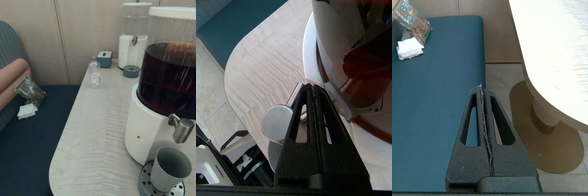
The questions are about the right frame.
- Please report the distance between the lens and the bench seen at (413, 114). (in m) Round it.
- 0.71 m
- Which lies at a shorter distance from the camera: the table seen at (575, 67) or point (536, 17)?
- the table seen at (575, 67)
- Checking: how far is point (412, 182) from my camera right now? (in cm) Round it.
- 53 cm
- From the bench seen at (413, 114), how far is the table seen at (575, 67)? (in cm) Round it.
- 60 cm
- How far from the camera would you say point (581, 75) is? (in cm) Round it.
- 39 cm
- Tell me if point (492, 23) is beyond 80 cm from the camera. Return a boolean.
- true
